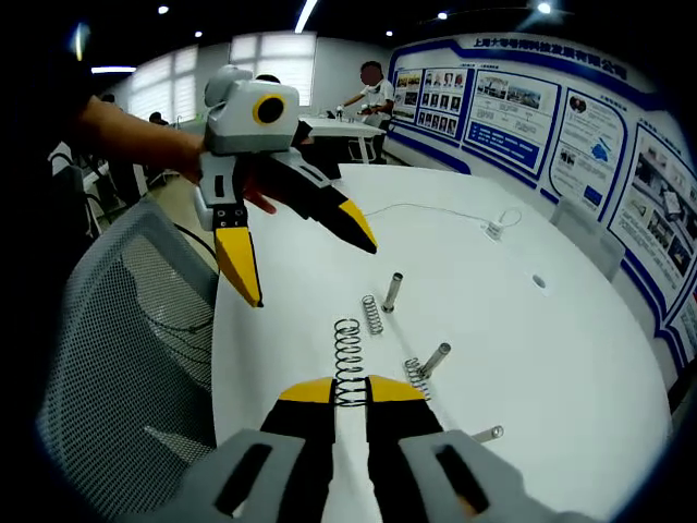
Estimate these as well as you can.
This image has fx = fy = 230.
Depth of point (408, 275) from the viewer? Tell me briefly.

Relative to the camera, point (408, 275) sits at a depth of 350 mm.

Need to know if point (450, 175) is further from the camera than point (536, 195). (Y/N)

N

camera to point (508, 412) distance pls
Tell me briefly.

In this image, the depth of point (508, 412) is roughly 184 mm.

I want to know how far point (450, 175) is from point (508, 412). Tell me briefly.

The Euclidean distance from point (450, 175) to point (508, 412) measures 937 mm.

